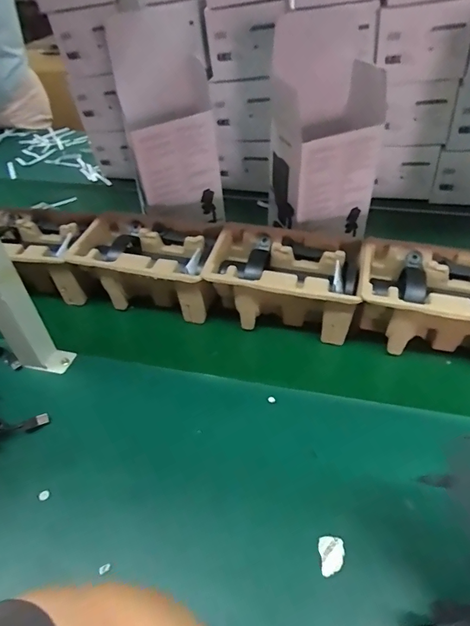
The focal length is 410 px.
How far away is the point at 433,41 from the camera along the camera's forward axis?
68.6cm

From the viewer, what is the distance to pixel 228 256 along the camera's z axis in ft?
2.23

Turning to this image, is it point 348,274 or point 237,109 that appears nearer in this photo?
point 348,274

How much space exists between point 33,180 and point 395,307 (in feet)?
3.25

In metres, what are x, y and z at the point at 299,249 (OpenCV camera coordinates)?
(0.101, -0.099, 0.646)

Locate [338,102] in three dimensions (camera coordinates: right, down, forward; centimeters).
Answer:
(19.9, -40.4, 78.8)

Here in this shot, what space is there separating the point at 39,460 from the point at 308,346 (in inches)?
17.83

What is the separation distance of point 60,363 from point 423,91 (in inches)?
30.54

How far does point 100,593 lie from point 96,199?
88.4cm

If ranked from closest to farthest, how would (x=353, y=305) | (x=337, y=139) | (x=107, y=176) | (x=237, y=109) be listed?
1. (x=353, y=305)
2. (x=337, y=139)
3. (x=237, y=109)
4. (x=107, y=176)

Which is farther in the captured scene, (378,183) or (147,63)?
(378,183)

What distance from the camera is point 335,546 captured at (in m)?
0.42

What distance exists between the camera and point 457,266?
0.60 m

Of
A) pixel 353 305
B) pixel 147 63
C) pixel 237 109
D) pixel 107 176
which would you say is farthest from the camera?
pixel 107 176

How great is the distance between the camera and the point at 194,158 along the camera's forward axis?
2.475 ft

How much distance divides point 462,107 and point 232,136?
43.6cm

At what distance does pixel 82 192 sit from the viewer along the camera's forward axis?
1.03m

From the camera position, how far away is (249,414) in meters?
0.53

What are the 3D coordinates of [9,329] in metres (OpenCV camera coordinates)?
(-0.304, 0.022, 0.555)

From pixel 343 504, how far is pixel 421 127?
0.70 m

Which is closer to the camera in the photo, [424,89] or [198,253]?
[198,253]

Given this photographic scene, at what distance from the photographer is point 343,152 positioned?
2.107ft

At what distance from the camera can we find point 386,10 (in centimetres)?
68.2
